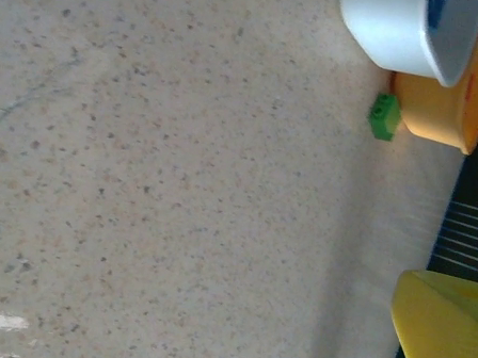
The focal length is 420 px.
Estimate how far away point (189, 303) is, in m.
0.259
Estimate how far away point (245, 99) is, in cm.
25.7
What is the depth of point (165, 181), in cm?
22.2
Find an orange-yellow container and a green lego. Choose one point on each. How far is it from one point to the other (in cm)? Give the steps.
Orange-yellow container: at (445, 115), depth ≈ 38.7 cm
Green lego: at (384, 115), depth ≈ 39.3 cm
Offset across the image ≈ 5.5 cm
Depth offset = 39.3 - 38.7 = 0.6 cm
Total distance = √(offset across the image² + depth offset²) = √(5.5² + 0.6²) = 5.5 cm
